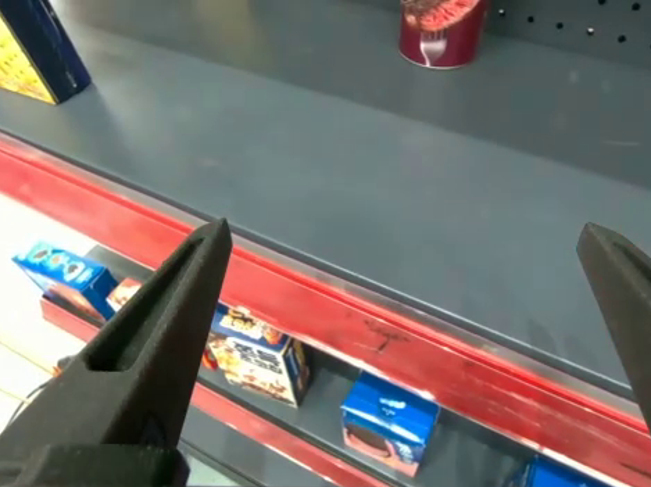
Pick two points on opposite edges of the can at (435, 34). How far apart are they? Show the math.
Physical size: about 6.9 cm
Edges: (400, 34), (480, 34)
Apparent size = 480 - 400 = 80 px
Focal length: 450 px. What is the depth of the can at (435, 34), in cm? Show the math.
Distance = focal length * physical size / apparent size = 450 * 6.9 / 80 = 38.8 cm
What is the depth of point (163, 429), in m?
0.08
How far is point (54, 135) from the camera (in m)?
0.32
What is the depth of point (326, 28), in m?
0.43
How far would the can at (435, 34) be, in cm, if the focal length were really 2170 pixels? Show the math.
Distance = focal length * physical size / apparent size = 2170 * 6.9 / 80 = 187.2 cm
